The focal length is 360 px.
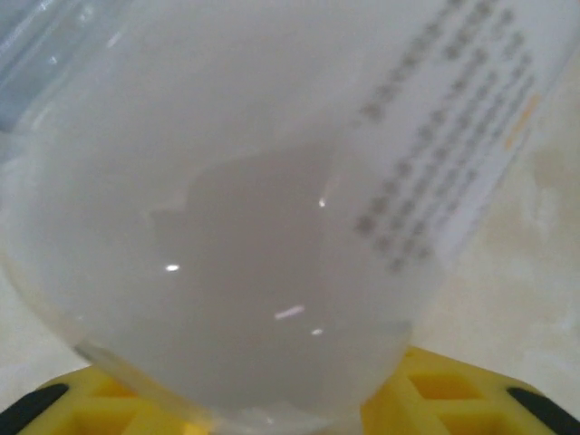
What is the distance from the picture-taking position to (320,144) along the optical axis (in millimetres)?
99

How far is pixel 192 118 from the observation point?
0.314 ft

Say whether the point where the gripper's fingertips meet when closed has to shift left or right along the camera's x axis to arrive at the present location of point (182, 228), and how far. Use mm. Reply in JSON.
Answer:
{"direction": "left", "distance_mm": 26}

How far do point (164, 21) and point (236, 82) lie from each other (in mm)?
25

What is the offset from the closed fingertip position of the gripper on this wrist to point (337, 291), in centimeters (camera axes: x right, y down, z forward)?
(1.3, -1.6, 0.0)

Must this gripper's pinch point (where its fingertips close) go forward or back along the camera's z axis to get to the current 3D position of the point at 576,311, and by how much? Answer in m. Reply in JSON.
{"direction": "forward", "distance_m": 0.019}

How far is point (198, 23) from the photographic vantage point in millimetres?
98

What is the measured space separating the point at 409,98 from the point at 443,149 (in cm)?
1.8

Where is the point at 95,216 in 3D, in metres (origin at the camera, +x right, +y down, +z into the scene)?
(-0.047, -0.001, 0.089)

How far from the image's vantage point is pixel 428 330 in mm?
105

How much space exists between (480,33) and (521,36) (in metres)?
0.017

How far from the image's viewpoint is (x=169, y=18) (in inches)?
3.80

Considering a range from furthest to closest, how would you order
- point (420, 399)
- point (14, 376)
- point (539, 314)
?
point (539, 314), point (14, 376), point (420, 399)

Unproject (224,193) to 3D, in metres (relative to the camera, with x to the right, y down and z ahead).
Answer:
(-0.016, -0.007, 0.093)

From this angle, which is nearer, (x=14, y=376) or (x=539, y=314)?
(x=14, y=376)

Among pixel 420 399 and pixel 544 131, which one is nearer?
pixel 420 399

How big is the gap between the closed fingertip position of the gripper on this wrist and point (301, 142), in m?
0.056

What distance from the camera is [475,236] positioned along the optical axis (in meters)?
0.110

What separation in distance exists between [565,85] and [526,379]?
0.097 meters

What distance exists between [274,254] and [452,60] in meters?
0.081

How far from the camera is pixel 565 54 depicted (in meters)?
0.121

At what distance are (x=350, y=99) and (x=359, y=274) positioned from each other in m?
0.050

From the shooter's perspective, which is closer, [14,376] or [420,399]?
[420,399]

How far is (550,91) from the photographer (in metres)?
0.119

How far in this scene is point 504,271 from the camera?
0.361 ft

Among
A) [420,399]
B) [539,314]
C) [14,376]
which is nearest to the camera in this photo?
[420,399]

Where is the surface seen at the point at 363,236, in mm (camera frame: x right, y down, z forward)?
(22, 4, 98)
